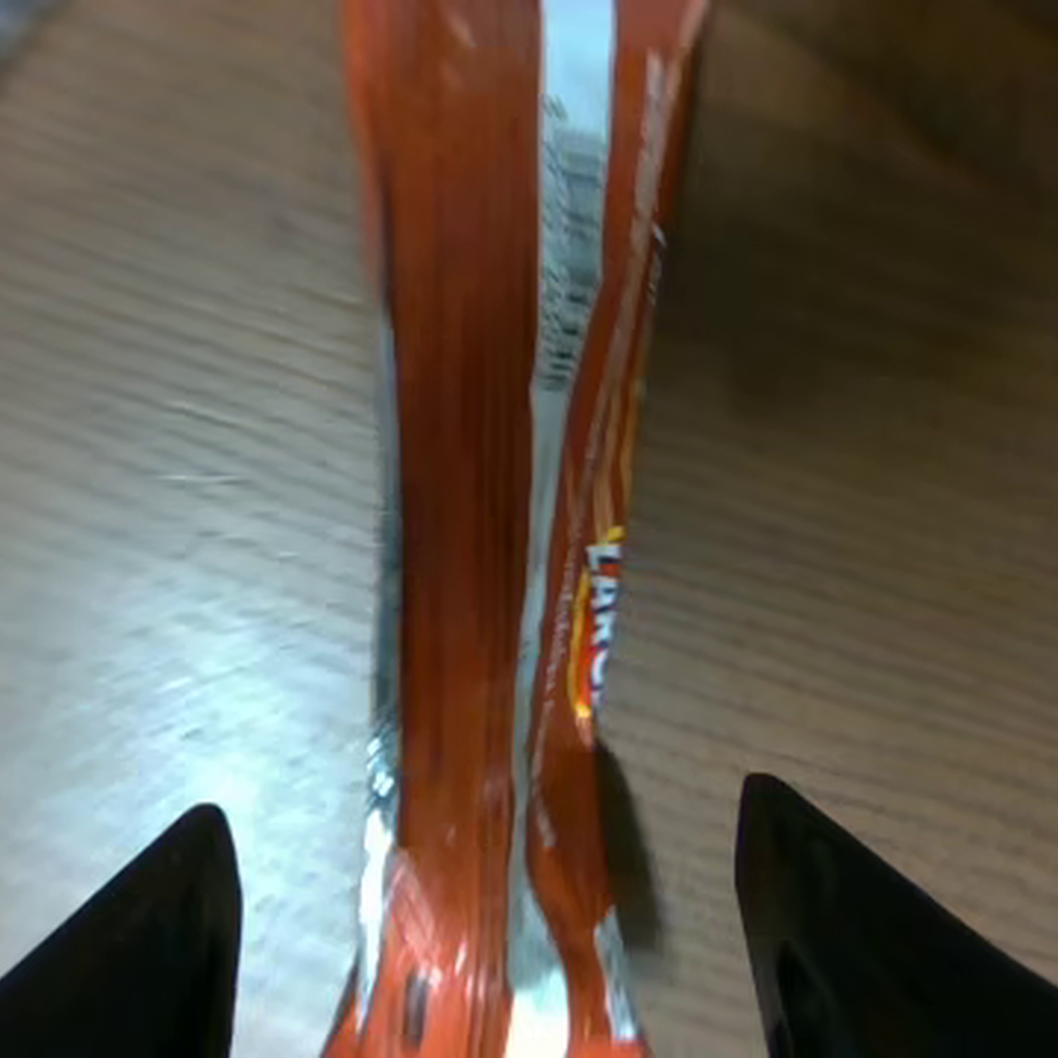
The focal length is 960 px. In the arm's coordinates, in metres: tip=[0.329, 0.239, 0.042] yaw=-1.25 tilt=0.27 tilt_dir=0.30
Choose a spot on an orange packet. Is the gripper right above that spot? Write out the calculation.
Orange packet: pixel (515, 92)
Going straight down, the gripper lands at: (457, 709)
Error right in the picture ≈ 0.007 m
Error up in the picture ≈ 0.086 m
Picture right, in the arm's axes = (cos(yaw), sin(yaw)) = (cos(-1.25), sin(-1.25)) = (0.315, -0.949)
Picture up, in the arm's axes = (-sin(yaw), cos(yaw)) = (0.949, 0.315)
Move = error right * picture right + error up * picture up = 0.007 * (0.315, -0.949) + 0.086 * (0.949, 0.315) = (0.084, 0.020) m
New position = tip + move = (0.329, 0.239) + (0.084, 0.020) = (0.413, 0.259) m
Distance to move = sqrt(0.084^2 + 0.020^2) = 0.086 m
Lined up (within 0.02 m)? 0.086 >= 0.02, so no
